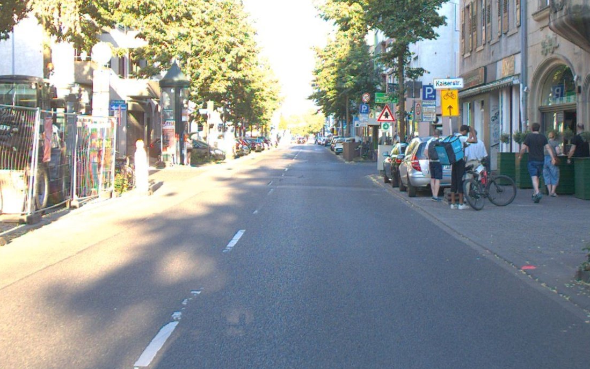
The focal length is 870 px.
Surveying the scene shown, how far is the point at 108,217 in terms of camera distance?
1767 centimetres

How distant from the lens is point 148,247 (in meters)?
12.6

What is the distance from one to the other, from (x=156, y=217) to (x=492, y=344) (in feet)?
38.5

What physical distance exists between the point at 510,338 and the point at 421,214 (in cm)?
1173

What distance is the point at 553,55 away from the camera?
2543 centimetres

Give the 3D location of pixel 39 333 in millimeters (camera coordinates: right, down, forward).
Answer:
(-2016, 1112, 6991)

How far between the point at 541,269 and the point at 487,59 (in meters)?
25.2

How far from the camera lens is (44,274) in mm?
10080

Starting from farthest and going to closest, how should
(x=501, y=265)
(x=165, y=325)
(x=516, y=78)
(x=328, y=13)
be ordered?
(x=328, y=13) → (x=516, y=78) → (x=501, y=265) → (x=165, y=325)

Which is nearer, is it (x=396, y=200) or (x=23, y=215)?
(x=23, y=215)

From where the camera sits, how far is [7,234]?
14399 mm

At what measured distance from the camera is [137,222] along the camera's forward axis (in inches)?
655

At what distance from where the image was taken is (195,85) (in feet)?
171

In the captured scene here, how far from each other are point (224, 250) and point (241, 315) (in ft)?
14.8

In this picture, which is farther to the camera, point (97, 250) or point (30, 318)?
point (97, 250)

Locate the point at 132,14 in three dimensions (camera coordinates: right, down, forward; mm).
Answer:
(-4555, -4551, 24322)

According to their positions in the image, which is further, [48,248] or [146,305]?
[48,248]

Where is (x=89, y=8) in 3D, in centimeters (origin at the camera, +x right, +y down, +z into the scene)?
(-631, -516, 2663)

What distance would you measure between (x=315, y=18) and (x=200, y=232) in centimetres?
2057

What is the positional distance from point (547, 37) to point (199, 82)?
29.0 metres

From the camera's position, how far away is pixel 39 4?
905 inches

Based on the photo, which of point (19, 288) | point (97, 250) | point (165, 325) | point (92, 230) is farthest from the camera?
point (92, 230)

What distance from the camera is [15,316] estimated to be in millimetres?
7809
